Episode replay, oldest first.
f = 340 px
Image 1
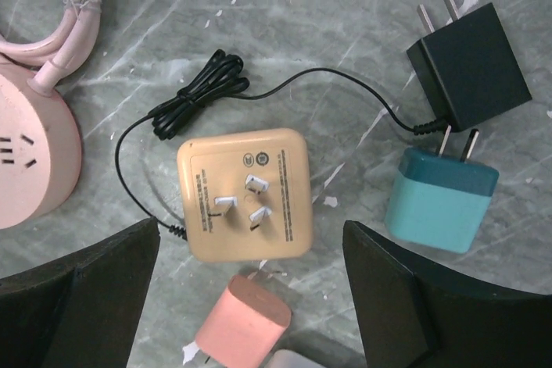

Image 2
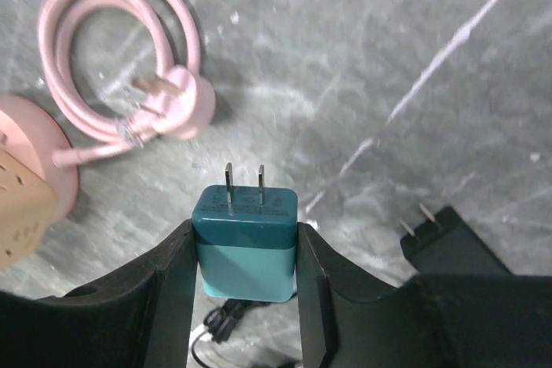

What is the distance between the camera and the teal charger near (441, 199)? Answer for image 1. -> Estimated at 16.3 cm.
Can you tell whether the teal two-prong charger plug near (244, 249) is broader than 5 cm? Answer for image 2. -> No
